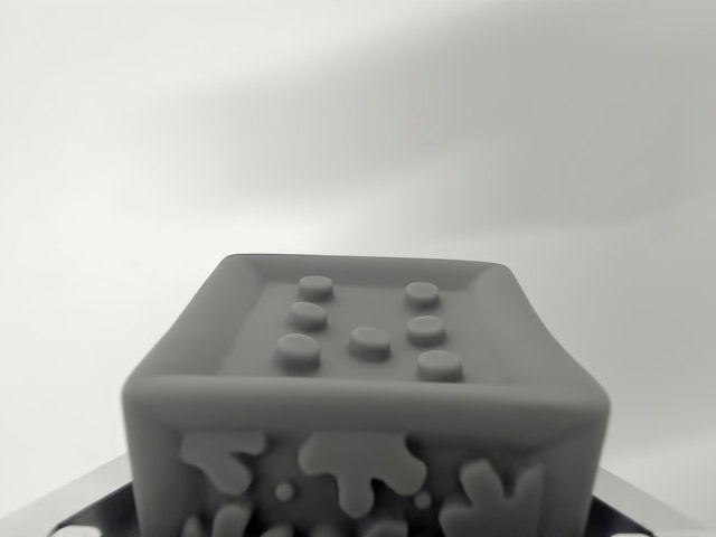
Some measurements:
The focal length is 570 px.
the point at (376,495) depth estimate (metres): 0.08
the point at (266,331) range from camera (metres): 0.08
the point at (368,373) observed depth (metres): 0.07
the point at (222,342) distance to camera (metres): 0.08
